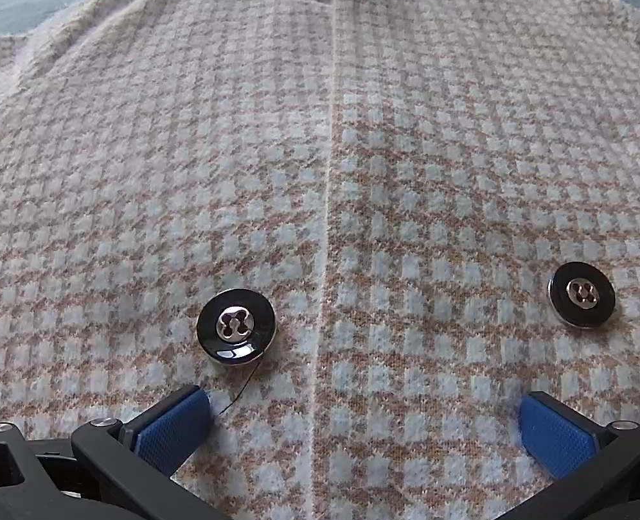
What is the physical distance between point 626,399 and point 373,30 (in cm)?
23.4

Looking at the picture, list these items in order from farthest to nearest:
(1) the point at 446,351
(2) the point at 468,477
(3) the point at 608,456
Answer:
(1) the point at 446,351 > (2) the point at 468,477 > (3) the point at 608,456

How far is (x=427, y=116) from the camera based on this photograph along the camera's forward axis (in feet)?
0.690

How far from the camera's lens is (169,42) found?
267mm

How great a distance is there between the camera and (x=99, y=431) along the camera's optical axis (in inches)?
3.53

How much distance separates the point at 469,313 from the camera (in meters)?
0.158

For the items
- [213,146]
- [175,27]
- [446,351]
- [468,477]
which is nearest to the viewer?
[468,477]

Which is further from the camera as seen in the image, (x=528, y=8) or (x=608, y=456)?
(x=528, y=8)

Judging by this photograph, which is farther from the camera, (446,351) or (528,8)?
(528,8)

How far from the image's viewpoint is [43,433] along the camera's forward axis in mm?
135

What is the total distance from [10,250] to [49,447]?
127 mm

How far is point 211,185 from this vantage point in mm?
195

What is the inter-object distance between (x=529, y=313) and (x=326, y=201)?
8.4cm

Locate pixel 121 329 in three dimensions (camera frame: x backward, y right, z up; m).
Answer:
(-0.159, -0.070, -0.024)

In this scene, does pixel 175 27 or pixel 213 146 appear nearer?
pixel 213 146

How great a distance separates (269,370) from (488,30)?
256mm

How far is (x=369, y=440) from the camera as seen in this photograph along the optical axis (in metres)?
0.133

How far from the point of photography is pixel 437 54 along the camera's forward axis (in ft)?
0.822

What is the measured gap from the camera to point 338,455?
5.11 inches

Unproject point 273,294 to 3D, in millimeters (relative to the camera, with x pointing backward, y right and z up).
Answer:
(-166, -16, -12)

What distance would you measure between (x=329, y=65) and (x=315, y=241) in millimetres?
124

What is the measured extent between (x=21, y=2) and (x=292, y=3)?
0.340 m

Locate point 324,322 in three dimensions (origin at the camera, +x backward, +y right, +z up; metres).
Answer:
(-0.154, 0.001, -0.020)
